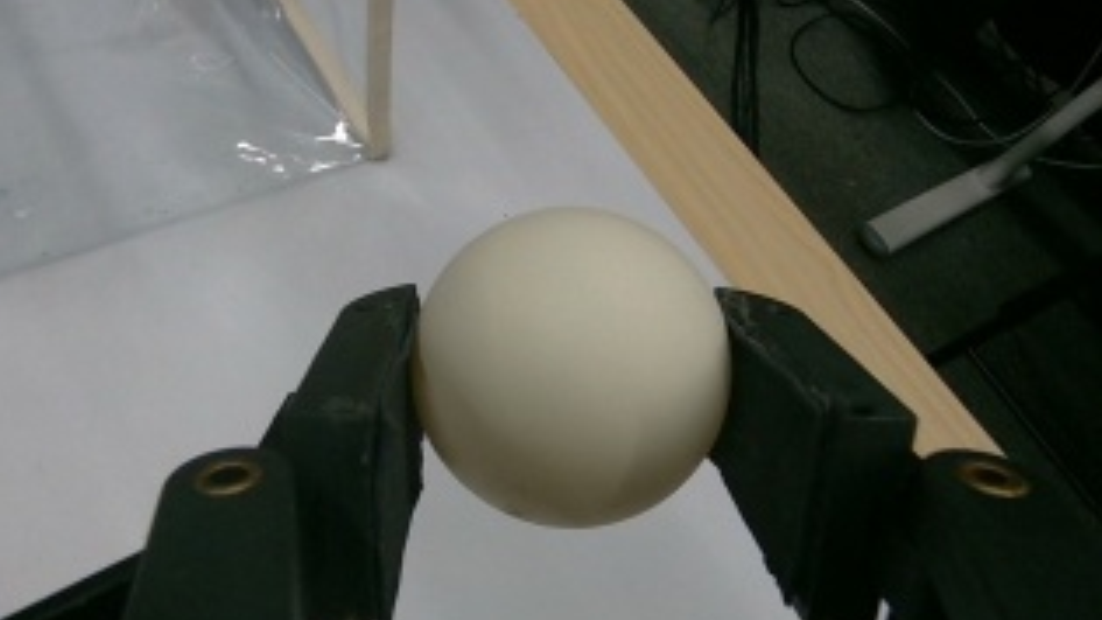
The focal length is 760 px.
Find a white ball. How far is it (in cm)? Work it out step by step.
Position in the image: (571, 348)
Edge pixels: (418, 367), (729, 367)
Span in the image = 729 − 418 = 311 px
Physical span ≈ 3.7 cm
Depth = focal length × physical span ÷ span in the image = 760 × 3.7 ÷ 311 = 9.0 cm
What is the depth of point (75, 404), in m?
0.270
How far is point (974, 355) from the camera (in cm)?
123.9
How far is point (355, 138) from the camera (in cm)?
36.1
